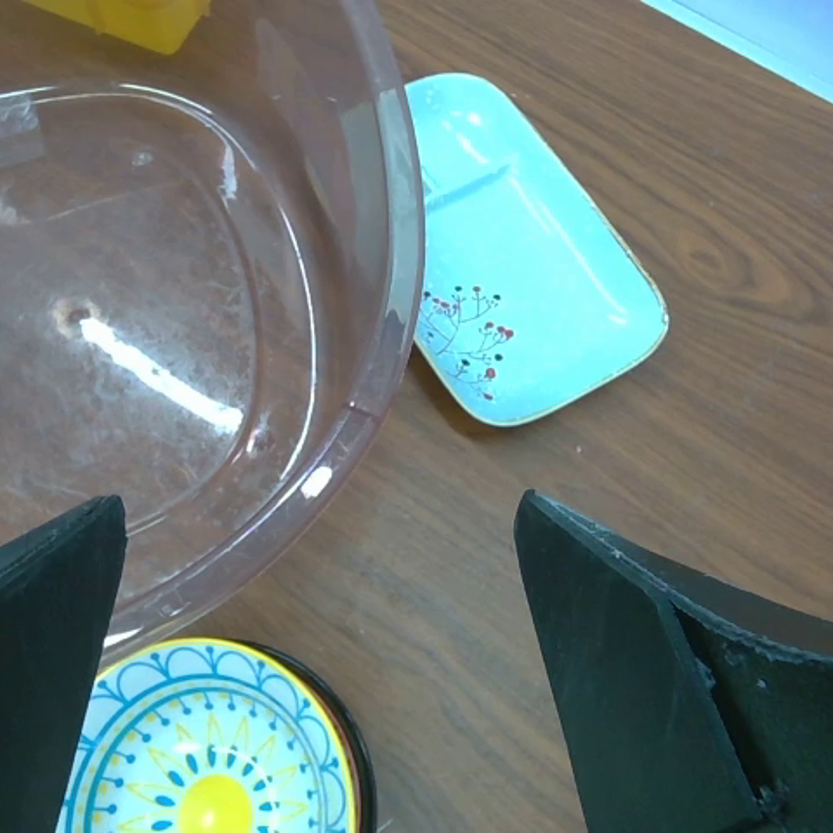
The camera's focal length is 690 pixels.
Q1. left or right of the gripper, the blue floral plate at (209, 738)?
A1. left

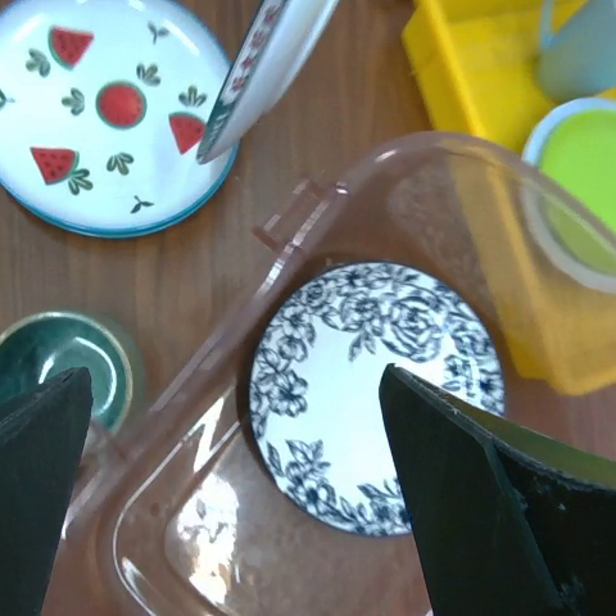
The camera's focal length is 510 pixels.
Q2. left or right of the gripper, the yellow tray at (571, 336)?
A2. right

